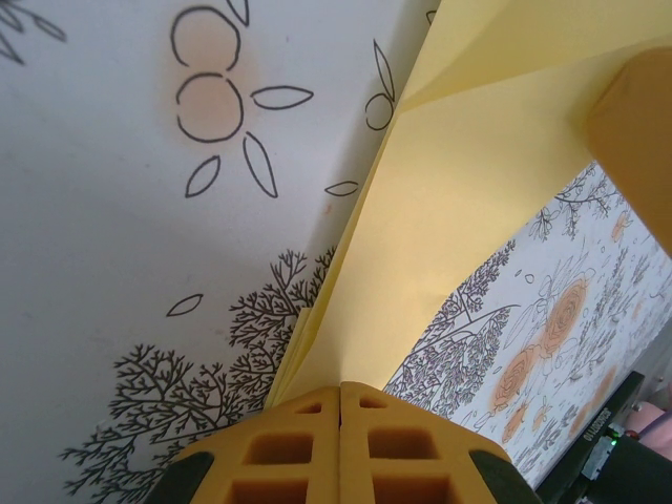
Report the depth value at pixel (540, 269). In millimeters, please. 148 mm, roughly.
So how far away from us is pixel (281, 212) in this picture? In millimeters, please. 68 mm or so.
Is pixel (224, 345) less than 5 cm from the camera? No
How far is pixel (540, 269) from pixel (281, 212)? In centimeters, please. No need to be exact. Just about 12 cm.
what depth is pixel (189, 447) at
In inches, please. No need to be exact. Around 3 in.
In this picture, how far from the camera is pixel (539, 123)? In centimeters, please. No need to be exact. I'd estimate 8 cm.
